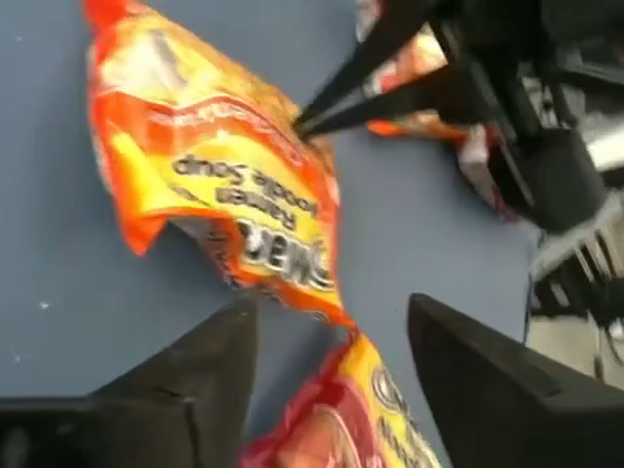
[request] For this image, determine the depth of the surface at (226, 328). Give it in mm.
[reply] 82 millimetres.
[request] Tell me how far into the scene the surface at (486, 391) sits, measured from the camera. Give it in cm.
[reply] 7.1 centimetres.
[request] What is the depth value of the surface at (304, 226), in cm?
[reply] 16.7 centimetres.
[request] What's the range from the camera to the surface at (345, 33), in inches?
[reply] 11.8 inches.
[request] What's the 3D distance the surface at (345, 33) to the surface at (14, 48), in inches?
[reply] 8.5 inches.
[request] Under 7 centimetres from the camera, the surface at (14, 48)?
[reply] No.
